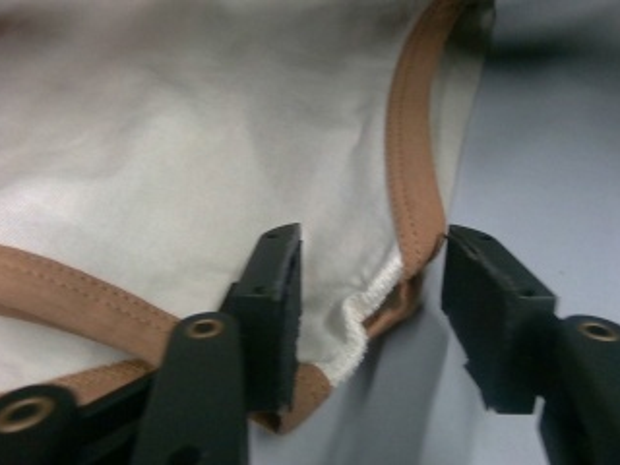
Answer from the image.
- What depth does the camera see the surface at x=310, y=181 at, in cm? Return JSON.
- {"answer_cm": 11.0}
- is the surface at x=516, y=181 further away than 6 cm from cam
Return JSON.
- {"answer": true}
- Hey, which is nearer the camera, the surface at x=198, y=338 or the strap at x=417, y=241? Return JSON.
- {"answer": "surface at x=198, y=338"}
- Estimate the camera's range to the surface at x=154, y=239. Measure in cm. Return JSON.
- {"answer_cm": 9.7}
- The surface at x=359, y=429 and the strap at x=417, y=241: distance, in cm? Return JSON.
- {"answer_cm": 4.7}
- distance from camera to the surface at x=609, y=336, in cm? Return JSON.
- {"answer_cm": 5.9}
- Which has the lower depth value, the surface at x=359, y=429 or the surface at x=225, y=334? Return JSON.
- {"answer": "surface at x=225, y=334"}
